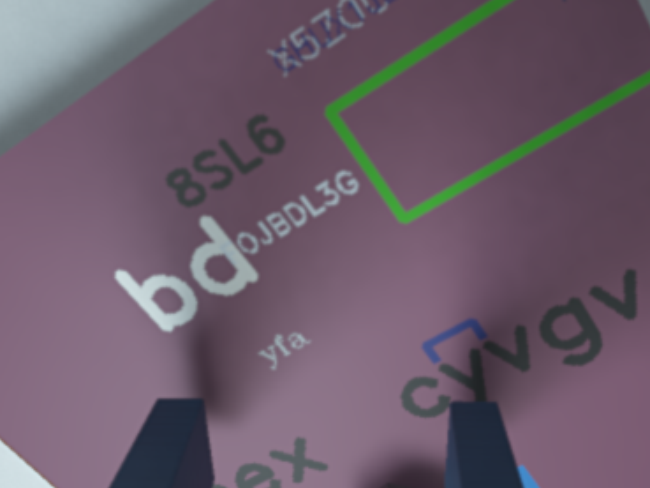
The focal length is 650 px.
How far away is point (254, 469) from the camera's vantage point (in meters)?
0.145

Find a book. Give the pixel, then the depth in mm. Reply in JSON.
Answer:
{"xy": [384, 251], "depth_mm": 118}

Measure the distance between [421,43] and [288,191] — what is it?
34 millimetres

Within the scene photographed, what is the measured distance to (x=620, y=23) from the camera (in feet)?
0.320

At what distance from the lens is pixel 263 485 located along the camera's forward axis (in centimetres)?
14.6

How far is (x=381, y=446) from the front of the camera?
5.48 inches

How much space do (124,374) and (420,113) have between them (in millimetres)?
79

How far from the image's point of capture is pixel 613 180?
109mm

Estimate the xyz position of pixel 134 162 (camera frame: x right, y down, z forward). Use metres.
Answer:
(-0.033, -0.014, 0.115)

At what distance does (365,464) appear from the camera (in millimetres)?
142

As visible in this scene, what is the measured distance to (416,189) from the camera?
0.113 metres

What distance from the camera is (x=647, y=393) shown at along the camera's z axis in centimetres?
12.8

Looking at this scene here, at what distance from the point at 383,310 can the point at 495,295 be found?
0.070 feet

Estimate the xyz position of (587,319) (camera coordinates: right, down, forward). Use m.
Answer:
(0.050, 0.014, 0.122)

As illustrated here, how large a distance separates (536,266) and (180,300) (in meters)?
0.067
